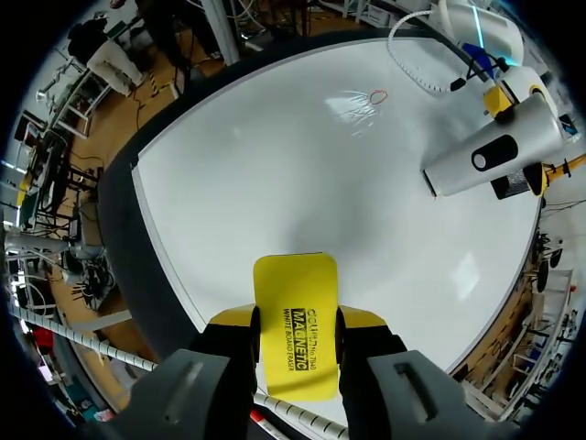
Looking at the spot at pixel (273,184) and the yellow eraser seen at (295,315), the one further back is the spot at pixel (273,184).
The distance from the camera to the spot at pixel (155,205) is 0.214 meters.
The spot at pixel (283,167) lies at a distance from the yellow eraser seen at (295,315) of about 0.164 meters.
